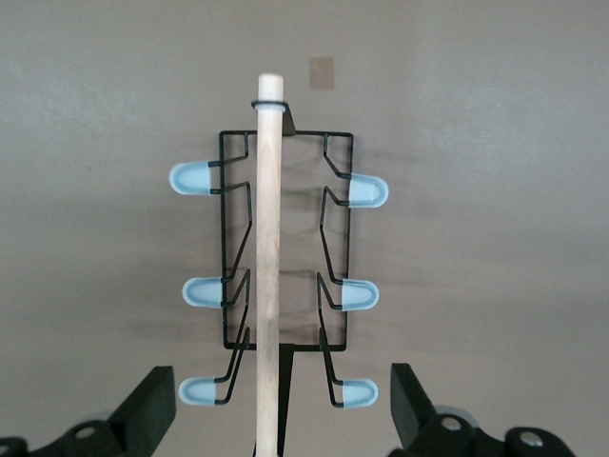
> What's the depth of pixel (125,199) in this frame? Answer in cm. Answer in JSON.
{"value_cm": 37.7}
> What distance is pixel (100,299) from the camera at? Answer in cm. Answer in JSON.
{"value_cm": 39.6}
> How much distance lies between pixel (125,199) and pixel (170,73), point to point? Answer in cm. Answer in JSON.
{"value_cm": 13.3}
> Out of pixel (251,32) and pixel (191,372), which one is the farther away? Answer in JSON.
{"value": "pixel (191,372)"}
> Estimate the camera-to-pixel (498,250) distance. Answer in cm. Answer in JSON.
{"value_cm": 38.2}
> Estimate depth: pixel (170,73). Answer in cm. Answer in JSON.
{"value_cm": 35.5}
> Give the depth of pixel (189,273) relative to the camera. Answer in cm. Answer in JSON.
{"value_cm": 39.0}
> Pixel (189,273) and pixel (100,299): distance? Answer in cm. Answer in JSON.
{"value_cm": 10.3}
